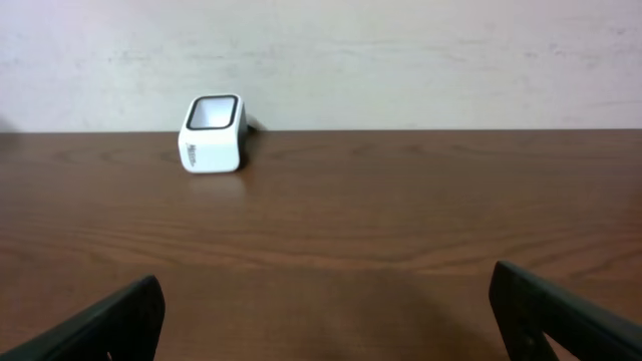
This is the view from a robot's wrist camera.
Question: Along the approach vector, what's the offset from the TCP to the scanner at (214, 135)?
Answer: Approximately 377 millimetres

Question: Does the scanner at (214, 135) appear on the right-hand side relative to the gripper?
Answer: No

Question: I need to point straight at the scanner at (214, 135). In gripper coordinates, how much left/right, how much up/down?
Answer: 152 millimetres to the left / 66 millimetres down

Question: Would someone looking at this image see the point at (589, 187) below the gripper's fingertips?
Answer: No

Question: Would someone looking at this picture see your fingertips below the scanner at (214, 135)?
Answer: Yes

